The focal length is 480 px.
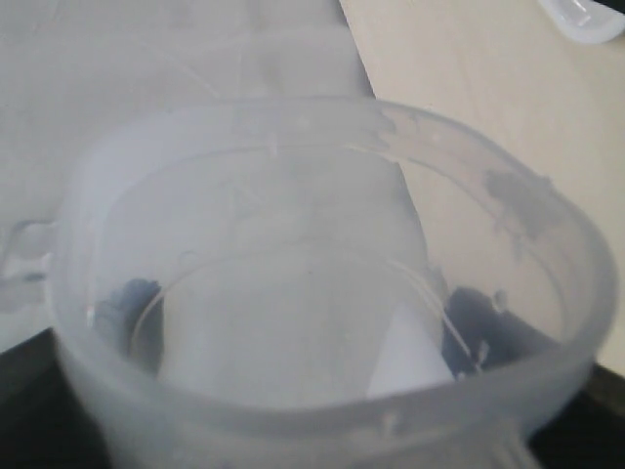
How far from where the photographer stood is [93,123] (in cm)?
51.8

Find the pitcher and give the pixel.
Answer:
[322,195]

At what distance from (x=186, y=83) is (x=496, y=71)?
0.36 m

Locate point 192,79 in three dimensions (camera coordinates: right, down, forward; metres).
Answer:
(-0.135, -0.152, 0.555)

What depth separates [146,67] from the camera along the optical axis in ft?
1.84

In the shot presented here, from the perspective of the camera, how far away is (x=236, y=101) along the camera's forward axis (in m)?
0.54

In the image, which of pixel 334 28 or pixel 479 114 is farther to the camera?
pixel 334 28

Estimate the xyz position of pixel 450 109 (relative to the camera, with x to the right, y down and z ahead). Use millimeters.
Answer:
(108, -79, 371)

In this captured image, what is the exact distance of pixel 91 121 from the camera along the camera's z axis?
1.704 feet

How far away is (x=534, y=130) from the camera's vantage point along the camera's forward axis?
0.27 m

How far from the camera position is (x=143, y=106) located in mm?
533

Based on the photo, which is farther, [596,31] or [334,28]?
[334,28]

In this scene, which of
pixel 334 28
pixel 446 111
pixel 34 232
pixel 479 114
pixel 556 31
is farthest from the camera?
pixel 334 28

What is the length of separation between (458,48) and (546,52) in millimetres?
96

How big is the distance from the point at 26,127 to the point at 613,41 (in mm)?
526

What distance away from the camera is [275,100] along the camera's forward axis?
21.47 inches

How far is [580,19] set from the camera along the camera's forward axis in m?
0.22

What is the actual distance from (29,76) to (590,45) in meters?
0.56
